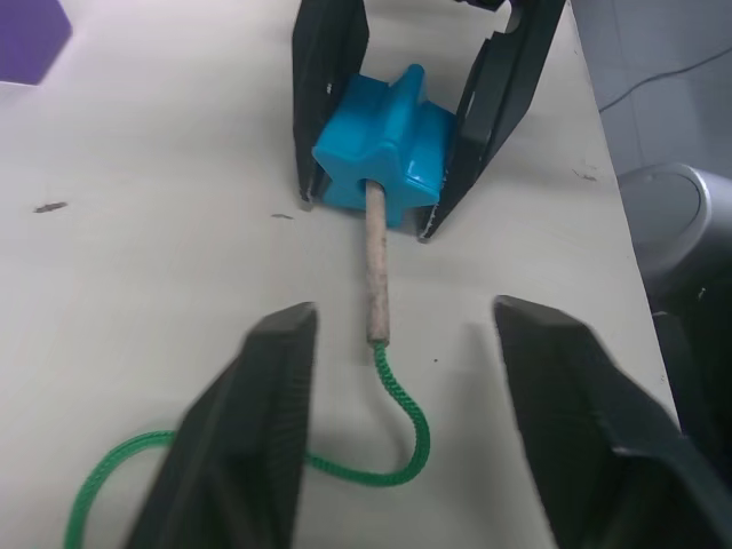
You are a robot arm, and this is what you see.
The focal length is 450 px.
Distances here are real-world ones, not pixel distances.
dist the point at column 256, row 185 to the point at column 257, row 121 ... 0.026 m.
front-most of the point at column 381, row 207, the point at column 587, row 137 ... The point at column 381, row 207.
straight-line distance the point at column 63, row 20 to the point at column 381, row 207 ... 0.129 m.
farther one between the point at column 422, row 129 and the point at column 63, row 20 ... The point at column 63, row 20.
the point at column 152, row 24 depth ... 0.162 m.
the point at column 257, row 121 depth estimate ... 0.143 m.
